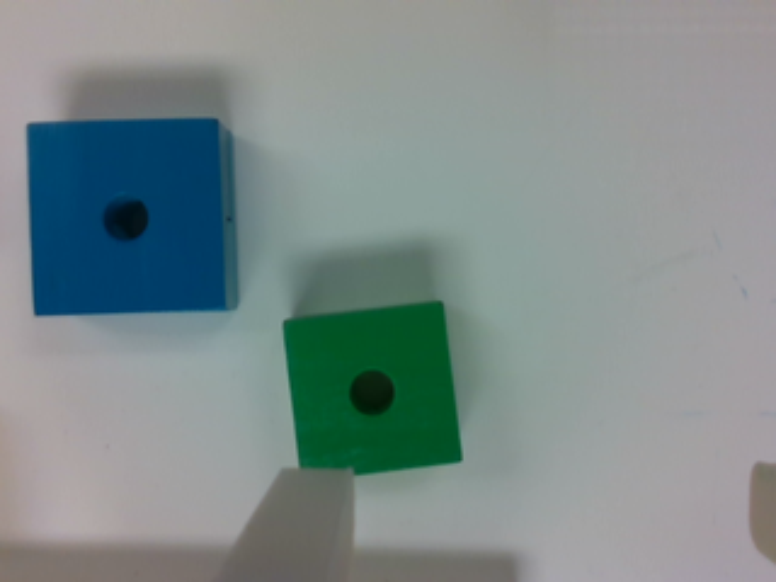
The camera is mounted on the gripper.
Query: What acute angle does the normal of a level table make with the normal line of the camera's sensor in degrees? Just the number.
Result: 1
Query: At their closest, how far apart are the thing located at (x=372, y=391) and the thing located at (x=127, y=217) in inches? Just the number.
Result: 0.8
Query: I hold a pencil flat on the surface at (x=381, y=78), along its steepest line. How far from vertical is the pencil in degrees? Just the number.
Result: 90
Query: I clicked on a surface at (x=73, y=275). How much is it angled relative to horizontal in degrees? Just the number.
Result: 2
